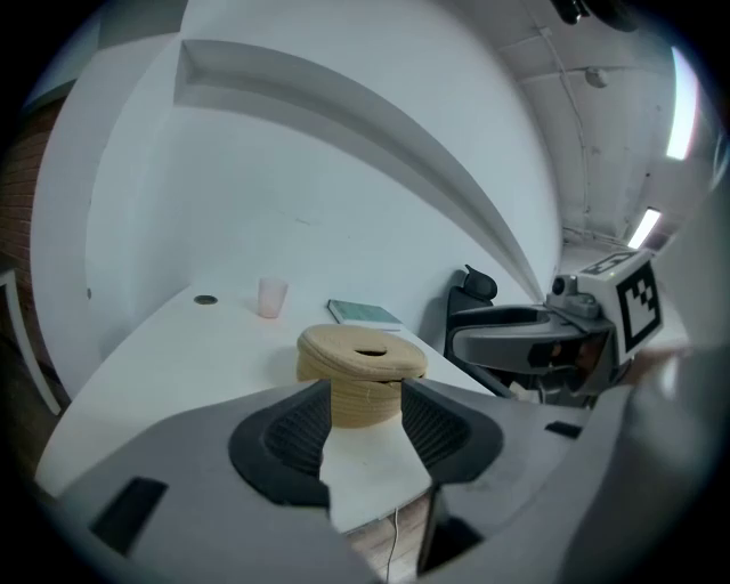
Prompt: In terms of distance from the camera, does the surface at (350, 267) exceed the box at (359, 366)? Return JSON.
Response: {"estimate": true}

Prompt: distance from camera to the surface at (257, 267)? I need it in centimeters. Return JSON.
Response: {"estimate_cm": 50.0}

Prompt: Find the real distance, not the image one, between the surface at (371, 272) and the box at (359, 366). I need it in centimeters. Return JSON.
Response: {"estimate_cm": 54.1}

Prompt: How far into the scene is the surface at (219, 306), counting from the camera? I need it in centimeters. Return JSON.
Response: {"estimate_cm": 38.2}

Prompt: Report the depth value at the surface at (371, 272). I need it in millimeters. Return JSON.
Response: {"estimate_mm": 710}

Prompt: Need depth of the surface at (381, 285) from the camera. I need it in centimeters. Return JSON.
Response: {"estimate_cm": 75.6}

